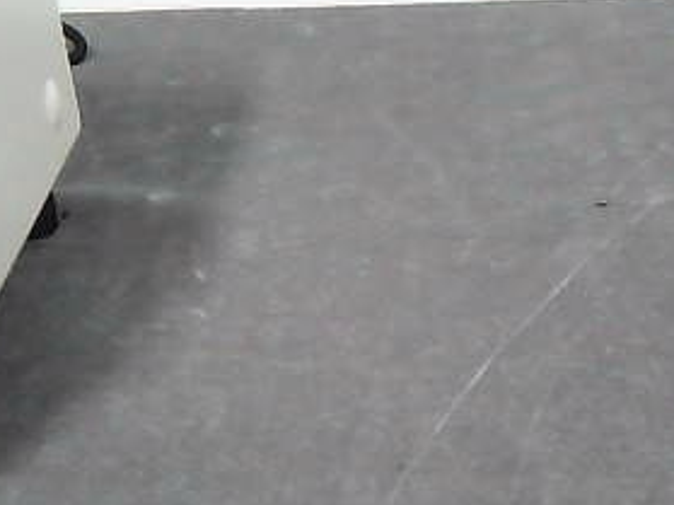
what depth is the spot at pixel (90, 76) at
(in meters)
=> Around 0.609 meters.
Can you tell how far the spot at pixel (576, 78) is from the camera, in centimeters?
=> 57.6 centimeters.
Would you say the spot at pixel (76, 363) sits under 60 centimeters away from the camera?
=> Yep
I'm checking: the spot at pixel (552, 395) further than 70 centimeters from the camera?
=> Nope
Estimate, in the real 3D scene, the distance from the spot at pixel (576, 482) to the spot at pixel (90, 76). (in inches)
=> Straight line: 15.7 inches.
